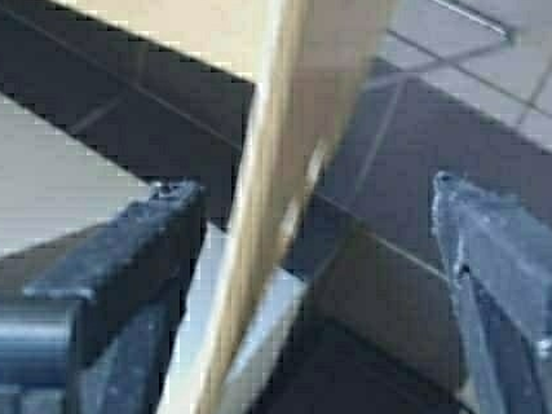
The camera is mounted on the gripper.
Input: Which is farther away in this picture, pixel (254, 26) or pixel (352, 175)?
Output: pixel (352, 175)
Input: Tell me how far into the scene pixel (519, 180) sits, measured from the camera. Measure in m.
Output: about 1.107 m
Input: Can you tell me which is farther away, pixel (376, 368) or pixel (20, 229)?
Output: pixel (376, 368)
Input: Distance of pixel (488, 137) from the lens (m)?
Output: about 1.092 m
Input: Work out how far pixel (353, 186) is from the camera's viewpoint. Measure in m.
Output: about 1.235 m
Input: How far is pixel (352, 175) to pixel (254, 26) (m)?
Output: about 0.589 m
